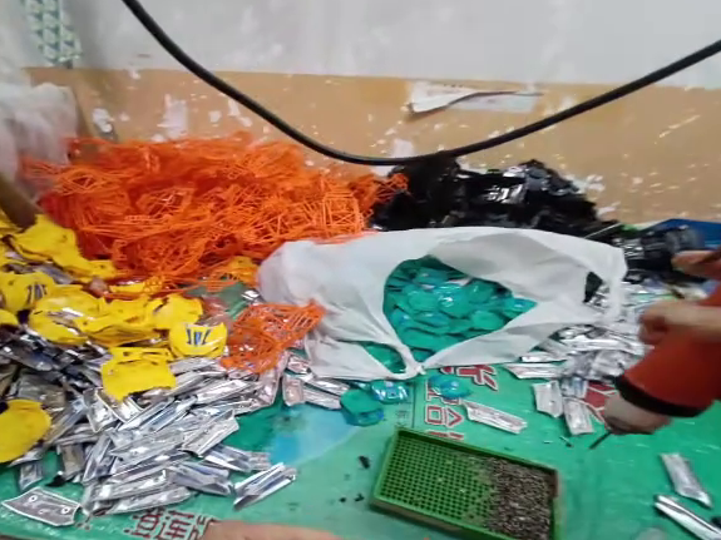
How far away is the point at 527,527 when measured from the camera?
0.905 feet

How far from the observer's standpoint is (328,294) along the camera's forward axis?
0.487 meters

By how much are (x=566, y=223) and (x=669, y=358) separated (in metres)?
0.522

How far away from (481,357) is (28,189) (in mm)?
713

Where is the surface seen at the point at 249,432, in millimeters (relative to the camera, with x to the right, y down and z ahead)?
(-106, 208, 345)

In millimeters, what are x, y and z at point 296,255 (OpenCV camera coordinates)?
(-90, -26, 557)

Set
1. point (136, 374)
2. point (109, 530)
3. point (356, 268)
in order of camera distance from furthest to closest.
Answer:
point (356, 268), point (136, 374), point (109, 530)

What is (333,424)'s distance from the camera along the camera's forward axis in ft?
1.230

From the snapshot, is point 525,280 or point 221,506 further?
point 525,280

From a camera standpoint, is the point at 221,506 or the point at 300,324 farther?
the point at 300,324

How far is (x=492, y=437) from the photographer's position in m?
0.385

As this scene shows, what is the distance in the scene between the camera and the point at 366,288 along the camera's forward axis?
49.0 cm

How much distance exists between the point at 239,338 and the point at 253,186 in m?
0.373

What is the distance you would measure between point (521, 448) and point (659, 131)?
769 mm

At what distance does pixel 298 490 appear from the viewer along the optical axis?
0.973 feet

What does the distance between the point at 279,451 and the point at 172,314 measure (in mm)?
263

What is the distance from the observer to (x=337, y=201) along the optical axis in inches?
24.90

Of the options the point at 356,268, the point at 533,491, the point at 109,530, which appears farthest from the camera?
the point at 356,268

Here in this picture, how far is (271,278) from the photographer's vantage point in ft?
1.795

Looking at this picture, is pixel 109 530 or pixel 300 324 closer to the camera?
pixel 109 530

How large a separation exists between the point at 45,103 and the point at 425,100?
1.996 ft

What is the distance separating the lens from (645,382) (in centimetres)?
23.8

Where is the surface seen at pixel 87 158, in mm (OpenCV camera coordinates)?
(-462, -249, 674)
